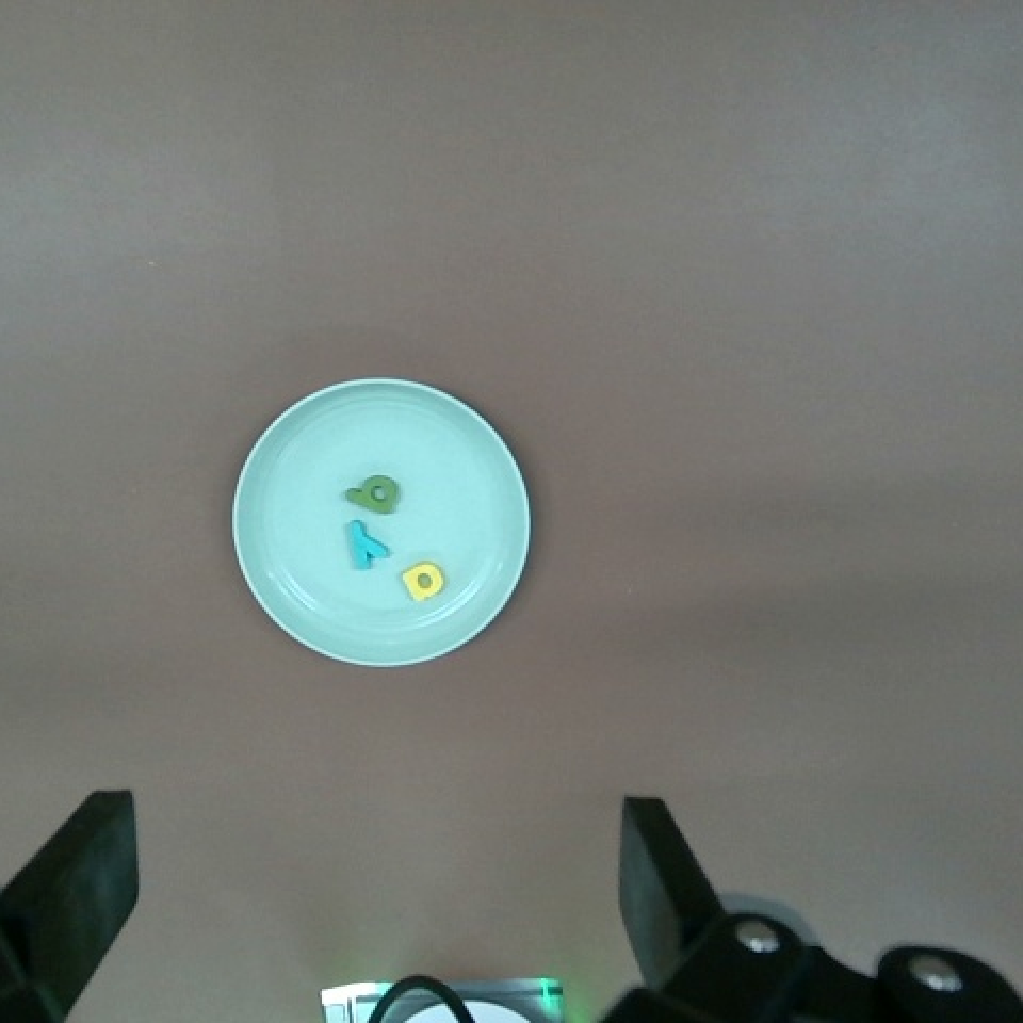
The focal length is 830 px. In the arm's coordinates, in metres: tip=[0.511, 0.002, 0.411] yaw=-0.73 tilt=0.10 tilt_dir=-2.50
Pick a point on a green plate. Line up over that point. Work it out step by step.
Green plate: at (288, 578)
Where the gripper would land: (429, 477)
Gap right in the picture ≈ -0.100 m
Gap up in the picture ≈ -0.071 m
Picture right, in the arm's axes = (cos(yaw), sin(yaw)) = (cos(-0.73), sin(-0.73)) = (0.745, -0.667)
Picture up, in the arm's axes = (-sin(yaw), cos(yaw)) = (0.667, 0.745)
Move = gap right * picture right + gap up * picture up = -0.100 * (0.745, -0.667) + (-0.071) * (0.667, 0.745) = (-0.122, 0.014) m
New position = tip + move = (0.511, 0.002) + (-0.122, 0.014) = (0.389, 0.016) m
Length of the move = sqrt((-0.122)^2 + 0.014^2) = 0.123 m
Lined up before the move (within 0.02 m)? 0.123 >= 0.02, so no
